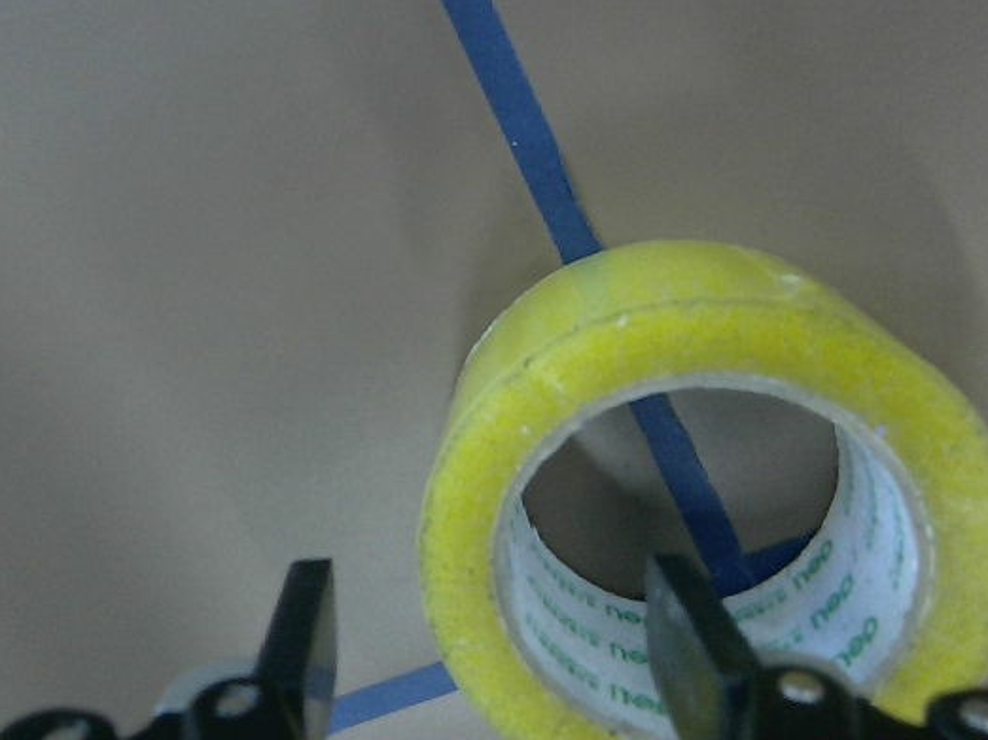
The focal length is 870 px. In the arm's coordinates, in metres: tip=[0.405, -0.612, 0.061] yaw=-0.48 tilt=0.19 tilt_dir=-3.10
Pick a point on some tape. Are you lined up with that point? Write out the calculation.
Tape: at (901, 589)
Spot straight below the gripper: (493, 592)
Error right in the picture: about 0.077 m
Error up in the picture: about -0.003 m
Picture right, in the arm's axes = (cos(yaw), sin(yaw)) = (cos(-0.48), sin(-0.48)) = (0.887, -0.462)
Picture up, in the arm's axes = (-sin(yaw), cos(yaw)) = (0.462, 0.887)
Move = error right * picture right + error up * picture up = 0.077 * (0.887, -0.462) + (-0.003) * (0.462, 0.887) = (0.067, -0.038) m
New position = tip + move = (0.405, -0.612) + (0.067, -0.038) = (0.472, -0.650) m
Length of the move = sqrt(0.067^2 + (-0.038)^2) = 0.077 m
Lined up (within 0.02 m)? 0.077 >= 0.02, so no
